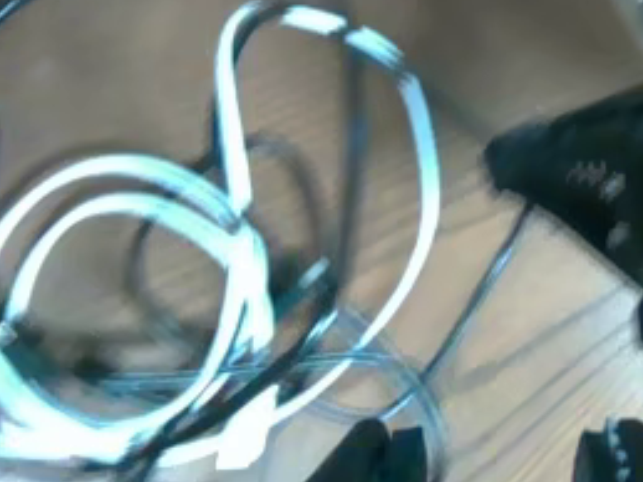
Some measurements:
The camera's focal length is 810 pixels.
Find which of point column 520, row 354 and point column 100, row 455 lies farther from the camera. Return JSON.
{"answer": "point column 520, row 354"}
What's the distance to point column 23, row 421 from the camera position? Report lengths in m. Return JSON.
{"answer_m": 0.28}
How far is point column 487, row 209 from where the picture was taken? Report lengths in m. Return JSON.
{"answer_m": 0.37}
Measure point column 100, row 455 to point column 254, row 130, straight line. Report lengths in m. Return JSON.
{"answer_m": 0.12}
